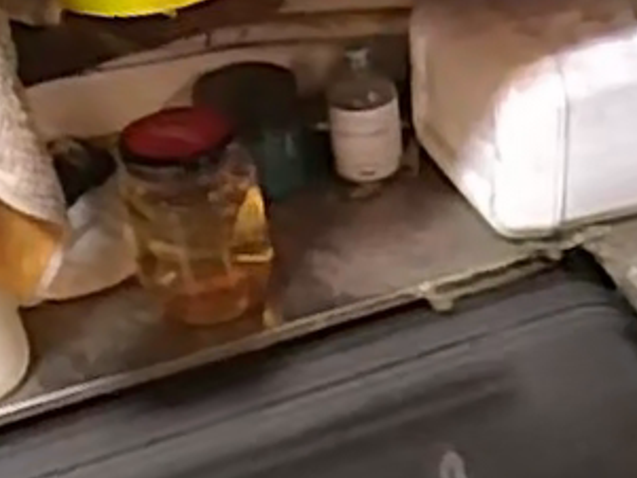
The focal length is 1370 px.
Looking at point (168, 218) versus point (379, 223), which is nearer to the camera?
point (168, 218)

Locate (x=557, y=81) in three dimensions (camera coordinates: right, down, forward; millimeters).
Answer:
(145, -96, 826)

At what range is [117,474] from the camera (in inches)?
30.76

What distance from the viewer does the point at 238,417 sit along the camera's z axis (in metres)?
0.812

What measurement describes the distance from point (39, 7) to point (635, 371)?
15.65 inches

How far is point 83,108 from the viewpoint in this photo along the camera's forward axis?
957mm

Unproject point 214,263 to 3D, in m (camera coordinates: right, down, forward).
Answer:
(-0.064, 0.015, 0.851)

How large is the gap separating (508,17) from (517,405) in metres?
0.257

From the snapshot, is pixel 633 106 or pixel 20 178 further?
pixel 633 106

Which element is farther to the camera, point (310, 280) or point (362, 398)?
point (310, 280)

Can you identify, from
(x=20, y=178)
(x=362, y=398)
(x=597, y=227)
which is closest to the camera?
(x=20, y=178)

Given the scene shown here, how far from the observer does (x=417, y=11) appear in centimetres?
93.8

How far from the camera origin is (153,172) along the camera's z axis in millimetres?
823

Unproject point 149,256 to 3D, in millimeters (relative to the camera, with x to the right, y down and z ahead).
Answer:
(-102, 11, 837)

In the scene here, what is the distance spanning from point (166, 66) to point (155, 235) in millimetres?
163

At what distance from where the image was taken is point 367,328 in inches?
34.01

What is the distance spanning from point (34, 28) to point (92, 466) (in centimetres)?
26.5

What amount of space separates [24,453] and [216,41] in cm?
31.7

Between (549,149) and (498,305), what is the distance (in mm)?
104

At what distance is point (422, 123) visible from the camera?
0.972 meters

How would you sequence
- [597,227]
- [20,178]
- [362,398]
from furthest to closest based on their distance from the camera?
[597,227]
[362,398]
[20,178]

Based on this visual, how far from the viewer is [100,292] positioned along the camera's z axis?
913 millimetres

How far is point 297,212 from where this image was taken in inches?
38.88
